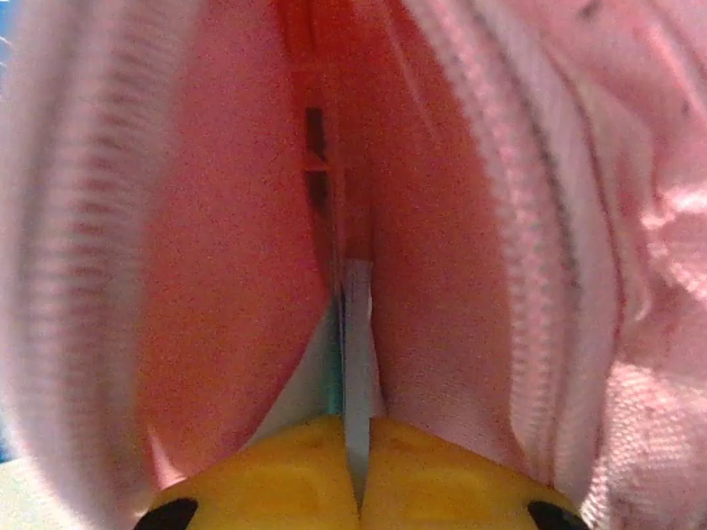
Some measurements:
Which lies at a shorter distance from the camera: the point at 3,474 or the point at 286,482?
The point at 286,482

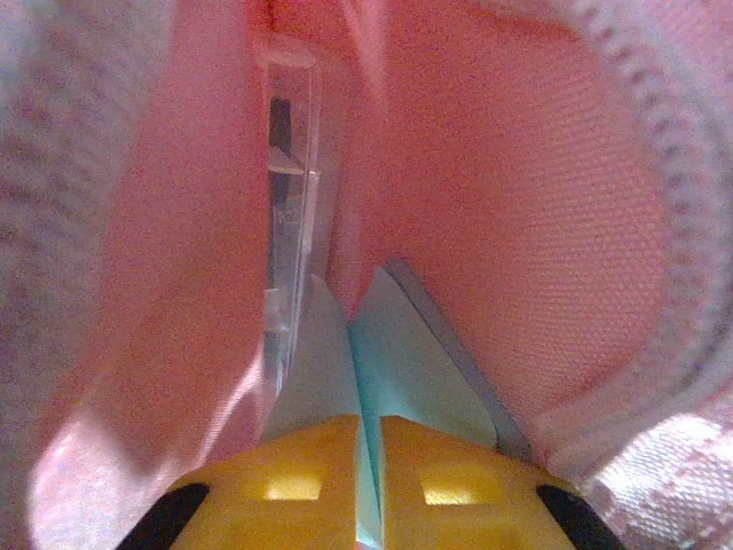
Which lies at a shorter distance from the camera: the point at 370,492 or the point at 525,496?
The point at 525,496

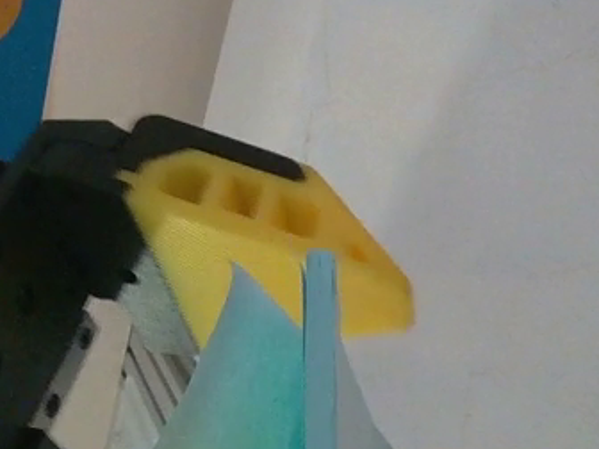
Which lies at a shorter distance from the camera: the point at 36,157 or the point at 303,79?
The point at 36,157

